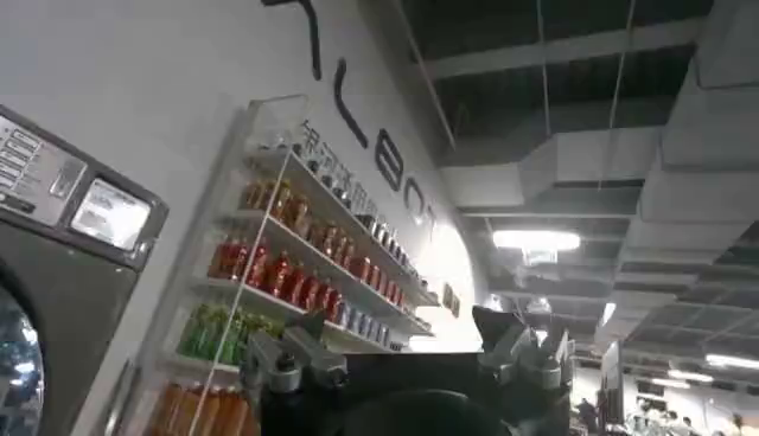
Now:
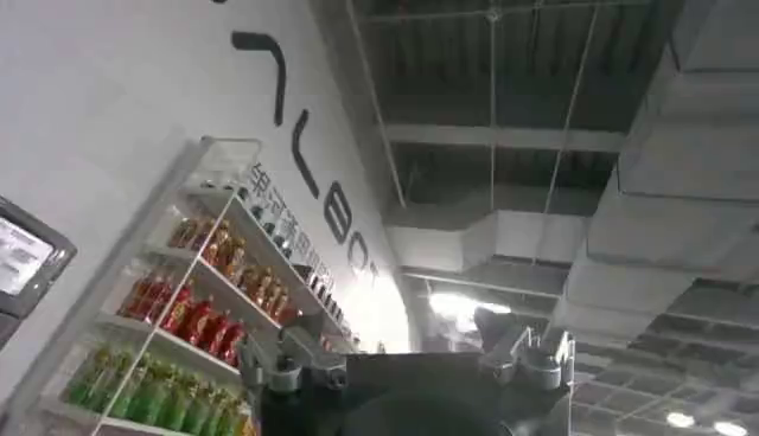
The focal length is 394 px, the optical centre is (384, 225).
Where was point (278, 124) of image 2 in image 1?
[318, 78]
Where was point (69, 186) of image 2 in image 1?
[144, 165]
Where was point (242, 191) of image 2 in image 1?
[297, 148]
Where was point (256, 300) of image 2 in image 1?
[325, 251]
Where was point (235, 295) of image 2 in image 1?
[306, 248]
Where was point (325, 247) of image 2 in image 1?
[381, 195]
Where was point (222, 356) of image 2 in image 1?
[303, 305]
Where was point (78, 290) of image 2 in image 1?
[171, 259]
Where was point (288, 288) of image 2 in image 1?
[353, 237]
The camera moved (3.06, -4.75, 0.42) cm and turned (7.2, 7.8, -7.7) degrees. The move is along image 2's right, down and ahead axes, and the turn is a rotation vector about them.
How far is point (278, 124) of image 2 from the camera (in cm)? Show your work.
Same point in image 1: (318, 78)
Lens distortion: small
Without the rotation = (318, 78) rotated by (-7.2, -7.8, 7.7) degrees = (282, 118)
Disparity in y = 118 - 124 = -6 px, too small to triangulate
Estimated depth: about 268.7 cm
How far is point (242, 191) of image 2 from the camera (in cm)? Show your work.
Same point in image 1: (297, 148)
Lens distortion: small
Without the rotation = (297, 148) rotated by (-7.2, -7.8, 7.7) degrees = (249, 182)
Disparity in y = 182 - 191 = -9 px, too small to triangulate
Estimated depth: about 190.2 cm
